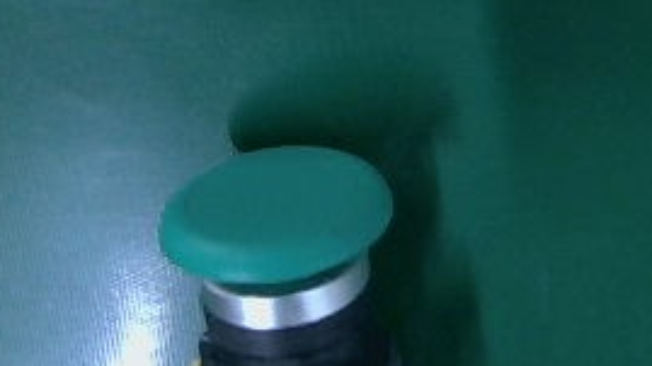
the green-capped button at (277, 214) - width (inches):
1.5
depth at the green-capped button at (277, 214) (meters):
0.184
